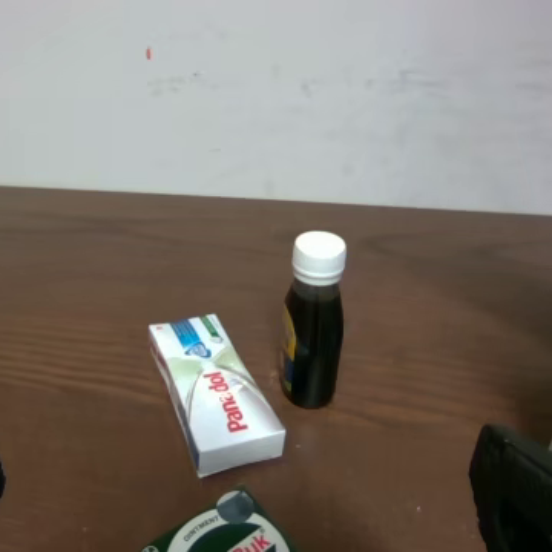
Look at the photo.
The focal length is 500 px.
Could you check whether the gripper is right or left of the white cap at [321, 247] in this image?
left
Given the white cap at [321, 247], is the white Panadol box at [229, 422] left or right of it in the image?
left
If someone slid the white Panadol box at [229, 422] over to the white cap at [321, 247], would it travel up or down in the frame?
up
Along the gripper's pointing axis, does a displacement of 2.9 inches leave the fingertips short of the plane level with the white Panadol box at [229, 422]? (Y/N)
Y
